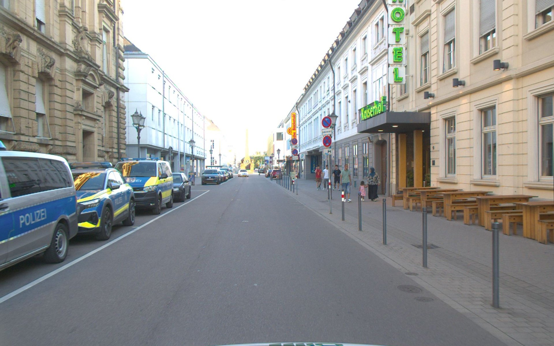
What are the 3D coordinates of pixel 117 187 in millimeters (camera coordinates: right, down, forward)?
(-4113, 414, 11654)

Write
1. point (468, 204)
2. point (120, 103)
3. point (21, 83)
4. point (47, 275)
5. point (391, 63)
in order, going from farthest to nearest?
point (120, 103) > point (391, 63) > point (21, 83) > point (468, 204) > point (47, 275)

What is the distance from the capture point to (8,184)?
6376 millimetres

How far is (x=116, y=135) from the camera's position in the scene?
33.9 m

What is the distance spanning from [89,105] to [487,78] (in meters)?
22.3

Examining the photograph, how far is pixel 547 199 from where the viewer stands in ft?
39.8

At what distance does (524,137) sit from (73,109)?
21592 millimetres

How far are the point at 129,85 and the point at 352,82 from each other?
20.9m

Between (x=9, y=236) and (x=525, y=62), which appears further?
(x=525, y=62)

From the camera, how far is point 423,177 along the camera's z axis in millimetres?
25013

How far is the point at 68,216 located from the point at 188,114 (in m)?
64.8

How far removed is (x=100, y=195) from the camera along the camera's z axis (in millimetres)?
10648

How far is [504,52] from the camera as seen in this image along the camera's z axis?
1393 cm

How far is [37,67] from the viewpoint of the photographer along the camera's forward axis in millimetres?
21197

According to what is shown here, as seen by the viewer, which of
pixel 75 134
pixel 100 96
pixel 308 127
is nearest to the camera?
pixel 75 134

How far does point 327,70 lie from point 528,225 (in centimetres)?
3696

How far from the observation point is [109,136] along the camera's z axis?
33.1 meters

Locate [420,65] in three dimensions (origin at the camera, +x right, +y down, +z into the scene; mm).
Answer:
(6393, -4602, 21424)

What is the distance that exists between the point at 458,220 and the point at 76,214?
1037 centimetres

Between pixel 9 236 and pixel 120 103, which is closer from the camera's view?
pixel 9 236

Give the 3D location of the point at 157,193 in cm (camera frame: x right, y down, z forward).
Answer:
(-439, 77, 1647)

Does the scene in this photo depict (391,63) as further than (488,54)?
Yes

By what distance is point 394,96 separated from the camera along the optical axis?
2517 centimetres
